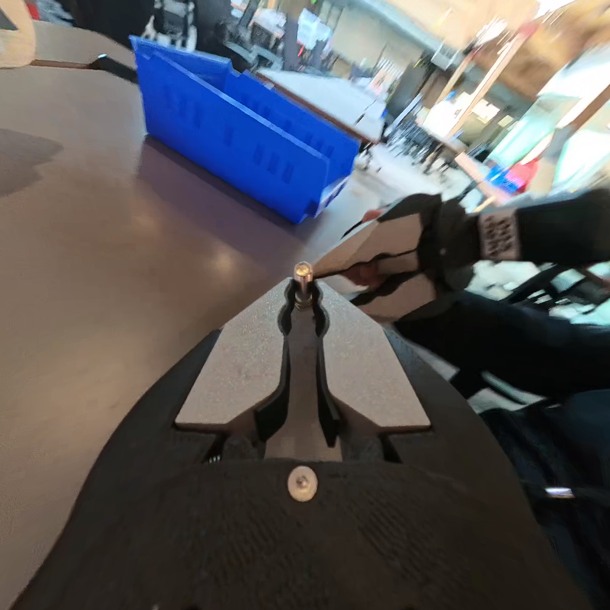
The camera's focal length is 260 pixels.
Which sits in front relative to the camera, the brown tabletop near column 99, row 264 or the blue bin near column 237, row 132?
The brown tabletop.

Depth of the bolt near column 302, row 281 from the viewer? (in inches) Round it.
5 inches.

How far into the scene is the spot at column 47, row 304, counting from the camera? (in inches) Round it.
7 inches.

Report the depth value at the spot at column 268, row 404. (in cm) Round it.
7 centimetres.

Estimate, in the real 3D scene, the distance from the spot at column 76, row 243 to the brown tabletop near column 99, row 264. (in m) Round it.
0.03 metres.

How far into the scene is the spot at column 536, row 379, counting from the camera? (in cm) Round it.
36 centimetres.

